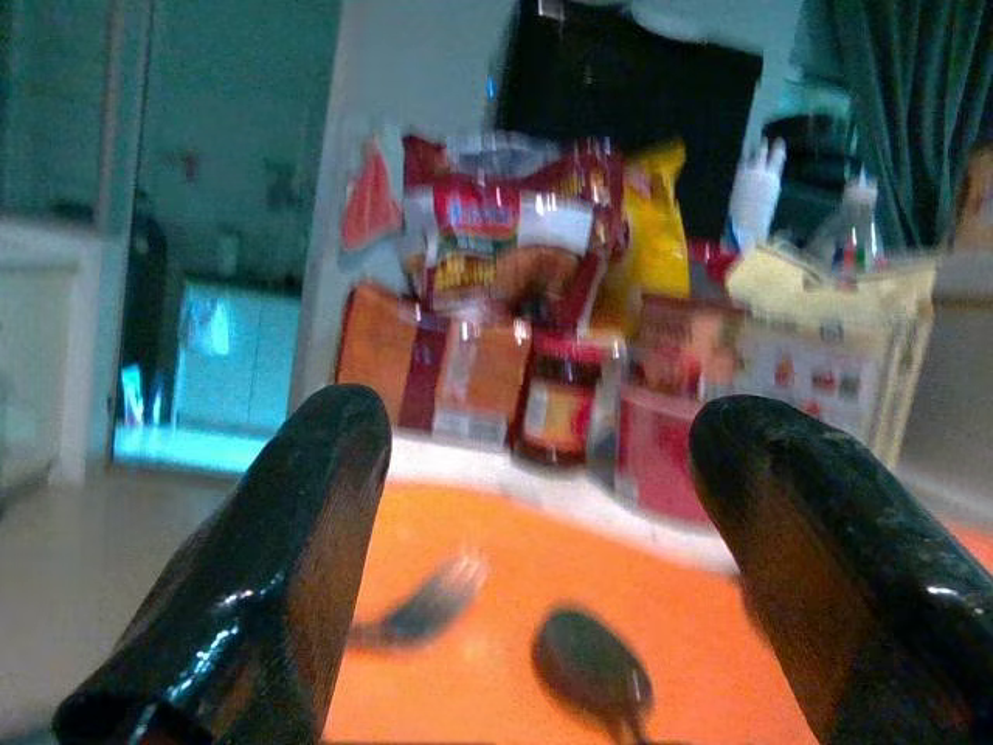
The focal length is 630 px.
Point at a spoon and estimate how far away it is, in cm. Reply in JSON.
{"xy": [587, 666], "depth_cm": 24.1}
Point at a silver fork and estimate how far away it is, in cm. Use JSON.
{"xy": [453, 585], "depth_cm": 27.5}
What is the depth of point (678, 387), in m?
0.501
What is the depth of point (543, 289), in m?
0.564
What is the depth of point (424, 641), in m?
0.251
